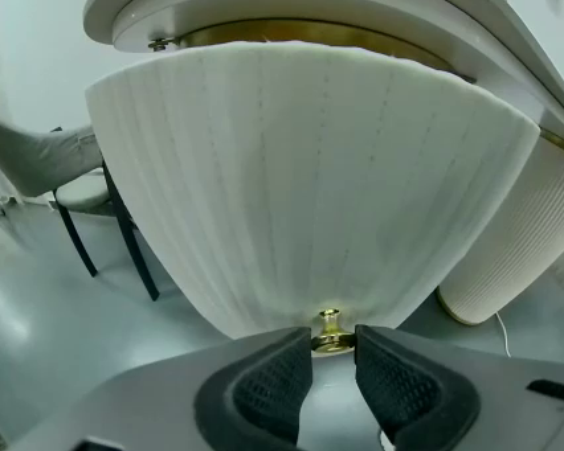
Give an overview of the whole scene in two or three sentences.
A gripper with dark, textured fingertips is at a shiny gold-coloured knob on a large white fluted furniture front. A pale top with gold-coloured trim is above it, and a ribbed white piece with a gold-coloured base stands to the right. A chair with dark legs and light upholstery is on the left.

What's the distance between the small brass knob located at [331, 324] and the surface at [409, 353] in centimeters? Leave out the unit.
5.6

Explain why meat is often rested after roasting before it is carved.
Resting helps the meat keep more of its juices when it is cut.

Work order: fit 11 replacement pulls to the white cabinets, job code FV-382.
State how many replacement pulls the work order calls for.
11 replacement pulls

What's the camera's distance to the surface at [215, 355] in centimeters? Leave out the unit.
7.2

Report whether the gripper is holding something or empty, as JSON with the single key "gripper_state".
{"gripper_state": "holding something"}

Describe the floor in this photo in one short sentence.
The floor is smooth, grey and slightly shiny.

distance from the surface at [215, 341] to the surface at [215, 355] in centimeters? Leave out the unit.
71.7

